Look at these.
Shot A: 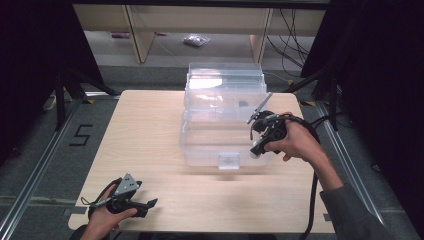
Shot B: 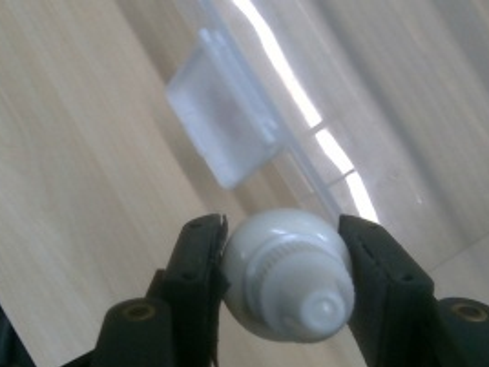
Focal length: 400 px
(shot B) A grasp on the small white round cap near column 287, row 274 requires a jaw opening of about 1.1 in.
